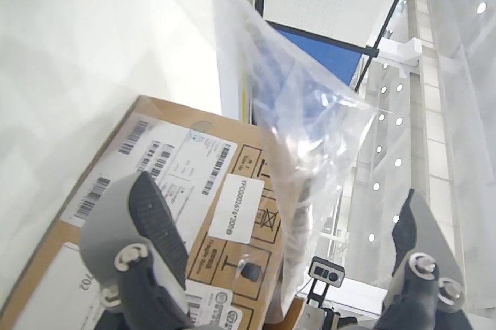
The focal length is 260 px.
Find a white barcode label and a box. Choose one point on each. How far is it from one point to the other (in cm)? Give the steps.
White barcode label: pixel (226, 147), depth: about 21.3 cm
Box: pixel (203, 159), depth: about 20.7 cm
Offset in the image plane: about 2.1 cm
Depth offset = 21.3 - 20.7 = 0.6 cm
Distance = sqrt(offset in the image plane^2 + depth offset^2) = sqrt(2.1^2 + 0.6^2) = 2.2 cm
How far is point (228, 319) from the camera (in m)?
0.16
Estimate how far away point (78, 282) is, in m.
0.16
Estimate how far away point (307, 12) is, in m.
2.08
